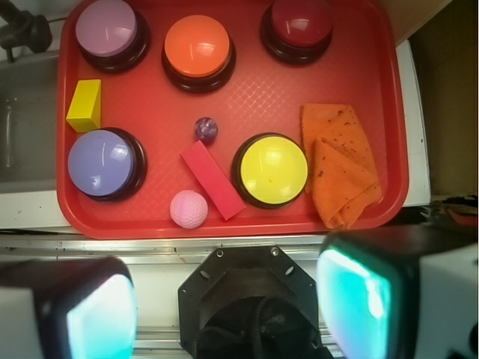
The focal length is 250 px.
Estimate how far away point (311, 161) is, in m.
0.28
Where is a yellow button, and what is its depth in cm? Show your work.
Pixel: (273, 170)
Edge pixels: (269, 132), (269, 209)
Size in pixels = 209 - 132 = 77 px
Real size ≈ 8.2 cm
Distance = focal length * real size / size in pixels = 250 * 8.2 / 77 = 26.6 cm
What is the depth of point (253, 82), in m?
0.29
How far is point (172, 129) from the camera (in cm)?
28.9
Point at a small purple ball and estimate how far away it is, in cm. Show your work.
Pixel: (206, 130)
Edge pixels: (199, 140), (212, 119)
Size in pixels = sqrt((212 - 199)^2 + (140 - 119)^2) = 25 px
Real size ≈ 2.7 cm
Distance = focal length * real size / size in pixels = 250 * 2.7 / 25 = 27.0 cm
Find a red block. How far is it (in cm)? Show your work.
Pixel: (212, 179)
Edge pixels: (189, 147), (236, 213)
Size in pixels = sqrt((236 - 189)^2 + (213 - 147)^2) = 81 px
Real size ≈ 9.0 cm
Distance = focal length * real size / size in pixels = 250 * 9.0 / 81 = 27.8 cm
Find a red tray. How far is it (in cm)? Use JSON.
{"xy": [276, 112], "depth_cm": 29.2}
